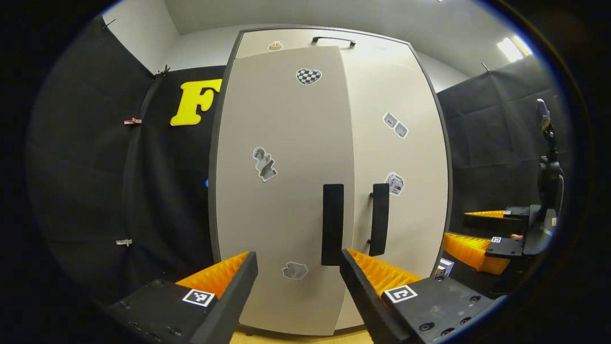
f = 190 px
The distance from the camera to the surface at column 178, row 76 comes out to 77 centimeters.
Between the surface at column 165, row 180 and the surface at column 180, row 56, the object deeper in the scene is the surface at column 180, row 56.
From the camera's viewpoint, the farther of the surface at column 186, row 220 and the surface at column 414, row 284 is the surface at column 186, row 220.
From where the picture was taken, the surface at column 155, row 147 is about 70 centimeters away.
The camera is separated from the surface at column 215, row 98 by 82 centimeters.
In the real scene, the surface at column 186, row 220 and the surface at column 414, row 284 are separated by 95 centimeters, point to point.
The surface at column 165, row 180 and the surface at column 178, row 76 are 73 centimeters apart.
